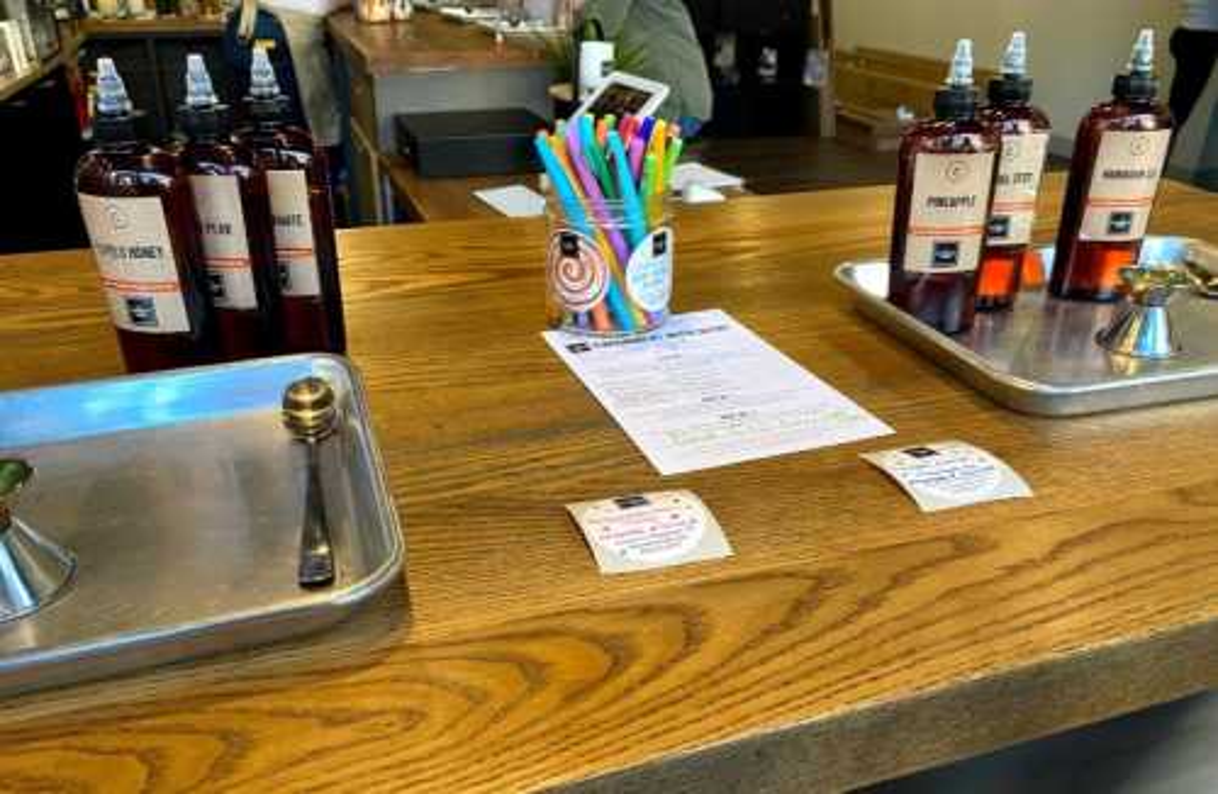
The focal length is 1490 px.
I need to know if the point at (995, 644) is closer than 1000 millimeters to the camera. Yes
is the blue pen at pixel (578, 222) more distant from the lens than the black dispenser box No
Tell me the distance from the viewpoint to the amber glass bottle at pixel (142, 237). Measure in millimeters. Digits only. 1045
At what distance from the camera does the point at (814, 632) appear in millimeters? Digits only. 874
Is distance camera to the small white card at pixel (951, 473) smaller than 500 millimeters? No
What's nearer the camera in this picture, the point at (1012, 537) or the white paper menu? point at (1012, 537)
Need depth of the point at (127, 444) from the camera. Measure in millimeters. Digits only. 1052
